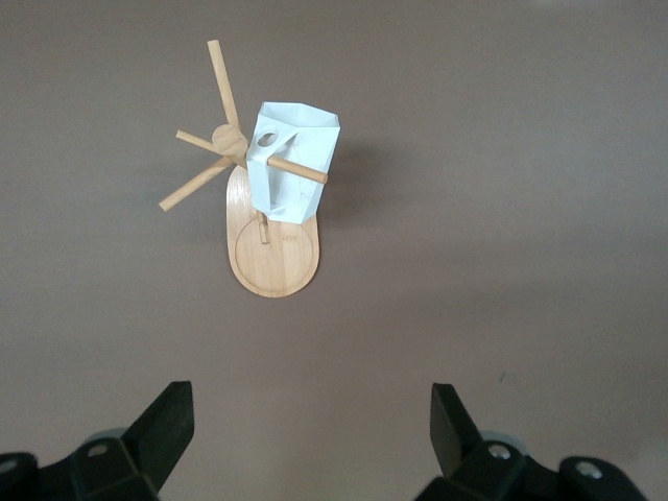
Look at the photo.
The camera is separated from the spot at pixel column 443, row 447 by 13 centimeters.
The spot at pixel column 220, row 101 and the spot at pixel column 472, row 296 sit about 49 centimeters from each other.
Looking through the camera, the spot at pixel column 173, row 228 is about 62 centimeters away.
